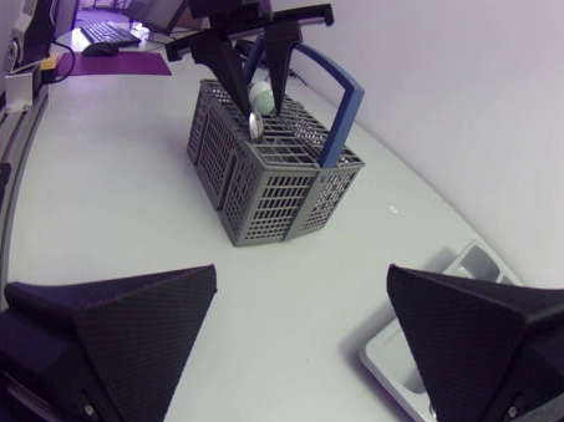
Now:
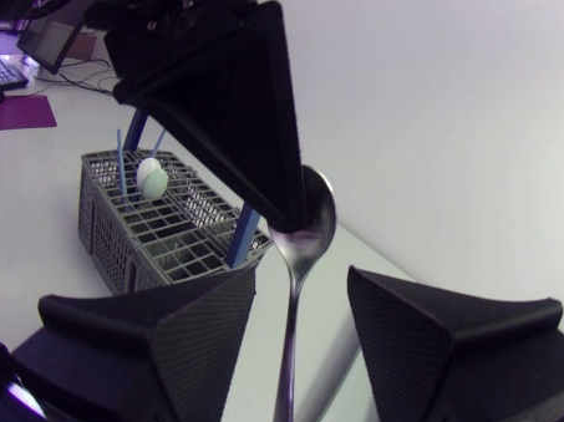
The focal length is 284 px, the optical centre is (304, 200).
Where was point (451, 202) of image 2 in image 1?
[540, 181]
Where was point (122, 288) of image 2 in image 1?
[219, 185]
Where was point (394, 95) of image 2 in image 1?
[490, 69]
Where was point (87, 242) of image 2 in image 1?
[194, 154]
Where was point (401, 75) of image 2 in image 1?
[497, 51]
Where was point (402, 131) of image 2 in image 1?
[498, 105]
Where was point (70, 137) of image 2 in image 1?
[184, 84]
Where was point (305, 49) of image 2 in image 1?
[408, 23]
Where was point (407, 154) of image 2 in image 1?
[502, 129]
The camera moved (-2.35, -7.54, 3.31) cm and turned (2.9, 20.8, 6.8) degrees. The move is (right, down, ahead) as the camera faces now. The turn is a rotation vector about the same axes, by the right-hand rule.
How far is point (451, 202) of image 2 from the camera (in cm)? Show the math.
Same point in image 1: (540, 181)
Lens distortion: too large to triangulate
Depth by eye ≈ 65.0 cm
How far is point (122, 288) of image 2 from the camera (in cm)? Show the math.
Same point in image 1: (219, 185)
Lens distortion: too large to triangulate
Depth by eye ≈ 24.2 cm
